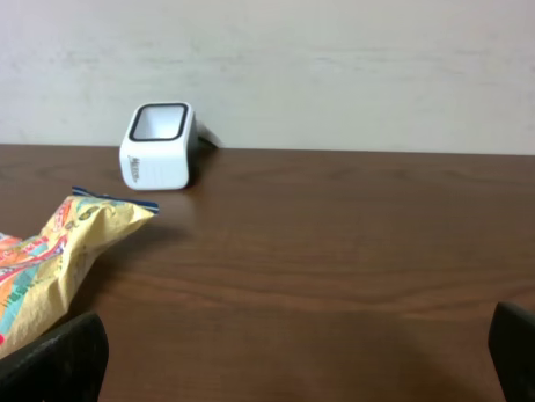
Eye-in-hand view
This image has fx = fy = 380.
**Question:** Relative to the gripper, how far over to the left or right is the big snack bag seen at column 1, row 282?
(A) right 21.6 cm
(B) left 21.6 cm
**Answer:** (B)

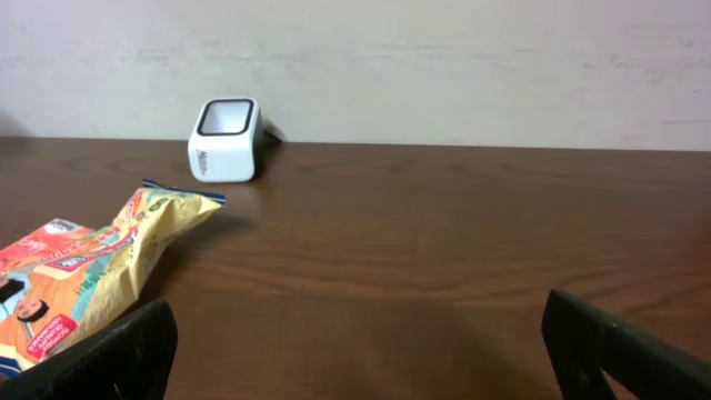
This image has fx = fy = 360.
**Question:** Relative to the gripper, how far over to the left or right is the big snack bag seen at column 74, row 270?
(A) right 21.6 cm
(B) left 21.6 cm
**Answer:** (B)

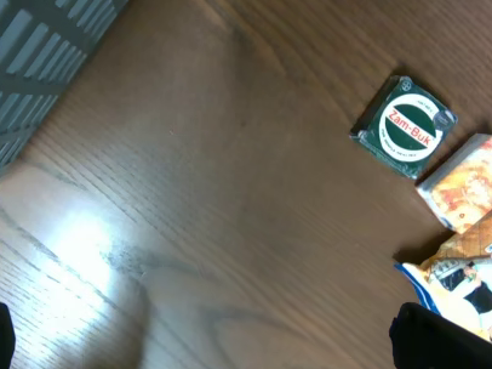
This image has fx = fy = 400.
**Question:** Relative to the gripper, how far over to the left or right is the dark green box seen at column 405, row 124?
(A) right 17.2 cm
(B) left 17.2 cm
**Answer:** (A)

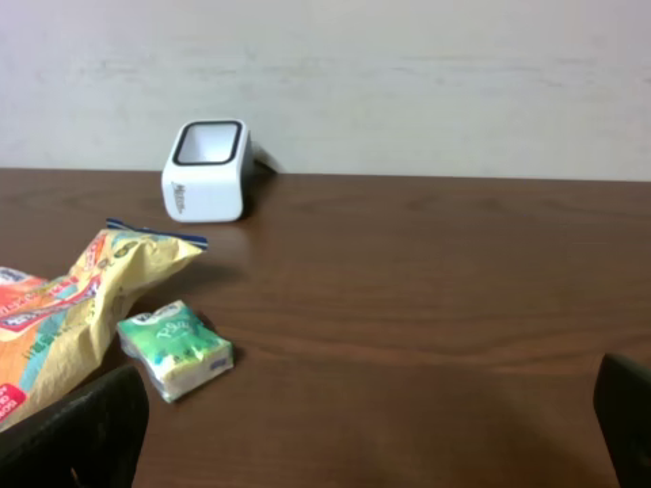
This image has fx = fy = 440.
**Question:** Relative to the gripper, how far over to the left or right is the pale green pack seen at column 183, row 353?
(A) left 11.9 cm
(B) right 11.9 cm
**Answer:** (A)

